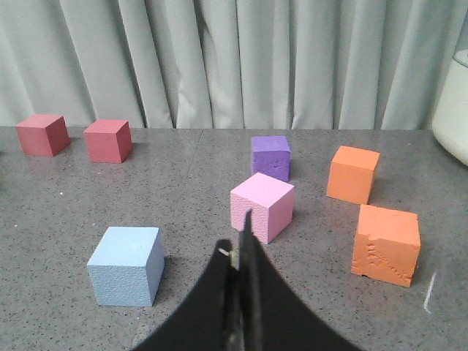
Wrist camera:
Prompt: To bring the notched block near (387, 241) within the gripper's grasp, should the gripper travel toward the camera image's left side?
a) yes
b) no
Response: b

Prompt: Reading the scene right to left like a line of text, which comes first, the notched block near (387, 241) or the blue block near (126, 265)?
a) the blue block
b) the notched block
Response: b

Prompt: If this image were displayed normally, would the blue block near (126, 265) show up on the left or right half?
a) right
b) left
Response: b

